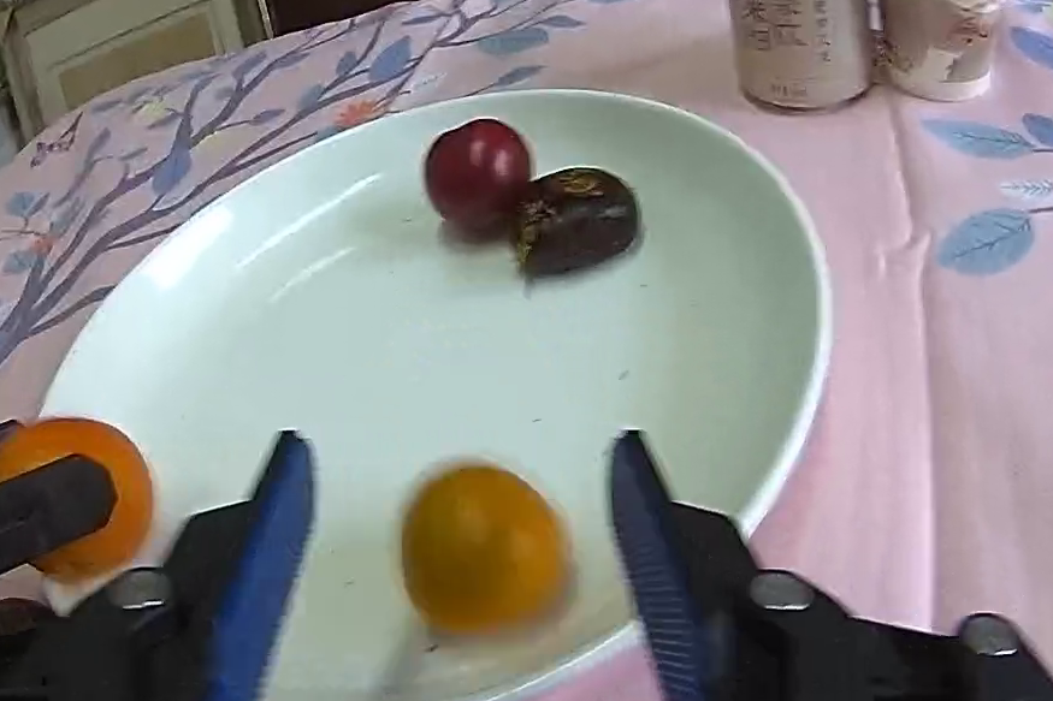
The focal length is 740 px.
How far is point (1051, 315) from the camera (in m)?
0.167
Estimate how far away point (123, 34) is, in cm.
119.4
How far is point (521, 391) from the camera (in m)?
0.216
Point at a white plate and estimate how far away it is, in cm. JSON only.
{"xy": [243, 308], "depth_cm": 28.8}
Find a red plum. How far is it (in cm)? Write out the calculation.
Location: (477, 174)
Edge pixels: (449, 232), (499, 121)
Span in pixels = √((499 − 449)² + (232 − 121)²) = 122 px
Real span ≈ 4.5 cm
Depth = focal length × real span / span in pixels = 740 × 4.5 / 122 = 27.3 cm
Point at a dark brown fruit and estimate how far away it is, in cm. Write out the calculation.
Location: (574, 223)
Edge pixels: (510, 239), (638, 204)
Span in pixels = √((638 − 510)² + (239 − 204)²) = 133 px
Real span ≈ 4.4 cm
Depth = focal length × real span / span in pixels = 740 × 4.4 / 133 = 24.5 cm
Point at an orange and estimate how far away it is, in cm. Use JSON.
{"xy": [129, 497], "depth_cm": 17.2}
